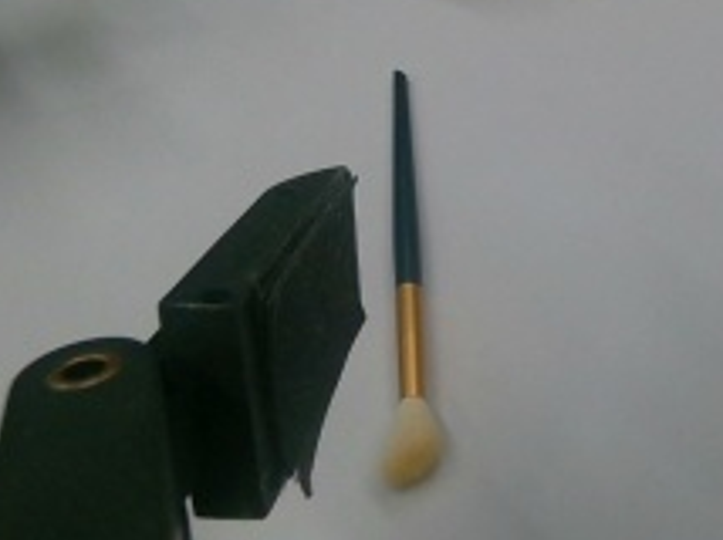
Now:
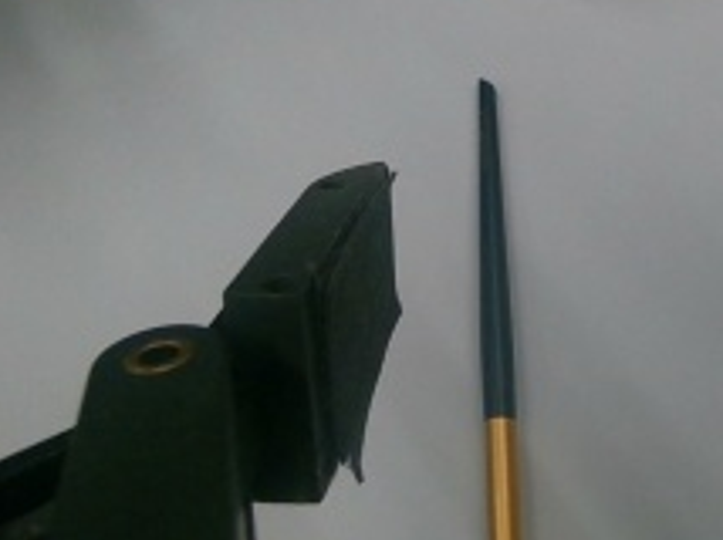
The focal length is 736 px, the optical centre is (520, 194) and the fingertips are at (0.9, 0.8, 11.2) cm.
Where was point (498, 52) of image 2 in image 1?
[411, 58]
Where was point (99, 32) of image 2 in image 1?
[75, 74]
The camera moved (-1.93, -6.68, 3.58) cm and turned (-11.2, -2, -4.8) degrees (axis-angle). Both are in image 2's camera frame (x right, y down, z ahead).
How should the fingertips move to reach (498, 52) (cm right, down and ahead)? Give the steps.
Match in image 1: (411, 58)
Lens distortion: small
Without the rotation = (411, 58) rotated by (11.2, 2, 4.8) degrees = (450, -106)
Disparity in y = -106 - 52 = -158 px
Pixels from centre = -106 - 194 = -300 px
Depth = (focal length * move down - pixels from centre * move ahead) / disparity = (736 * (-6.68) - (-300) * 3.58) / (-158) = (-4916.48 - (-1074)) / (-158) = -3842.48 / (-158) = 24.3 cm
Right of the camera = (x - centre x) * depth / focal length = (498 - 520) * 24.3 / 736 = -0.7 cm
Down from the camera = (y - centre y) * depth / focal length = (52 - 194) * 24.3 / 736 = -4.7 cm
From the fingertips = (right, down, depth) - fingertips = (-0.7, -4.7, 24.3) - (0.9, 0.8, 11.2) = (-1.6, -5.5, 13.1) cm
Between the fingers? no
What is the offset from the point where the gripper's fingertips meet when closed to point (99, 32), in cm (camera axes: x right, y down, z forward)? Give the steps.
Match in image 1: (75, 74)
Lens distortion: small
Without the rotation = (75, 74) rotated by (11.2, 2, 4.8) degrees = (103, -114)
Disparity in y = -114 - 32 = -146 px
Pixels from centre = -114 - 194 = -308 px
Depth = (focal length * move down - pixels from centre * move ahead) / disparity = (736 * (-6.68) - (-308) * 3.58) / (-146) = (-4916.48 - (-1102.64)) / (-146) = -3813.84 / (-146) = 26.1 cm
Right of the camera = (x - centre x) * depth / focal length = (99 - 520) * 26.1 / 736 = -14.9 cm
Down from the camera = (y - centre y) * depth / focal length = (32 - 194) * 26.1 / 736 = -5.7 cm
From the fingertips = (right, down, depth) - fingertips = (-14.9, -5.7, 26.1) - (0.9, 0.8, 11.2) = (-15.8, -6.5, 14.9) cm
Between the fingers? no
